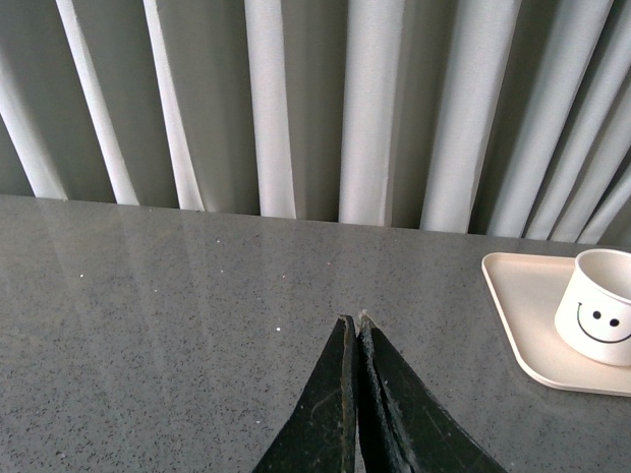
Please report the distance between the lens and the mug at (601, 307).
about 37.4 cm
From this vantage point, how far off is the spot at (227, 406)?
about 35.6 cm
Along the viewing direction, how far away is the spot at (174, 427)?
about 33.7 cm
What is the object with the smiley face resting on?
The white cup with the smiley face is resting on a pale, flat tray.
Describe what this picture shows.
A dark gripper points over a speckled grey surface, with a white smiley-face cup on a pale tray at the right and a grey and white pleated backdrop behind.
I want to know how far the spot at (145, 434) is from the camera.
about 33.2 cm
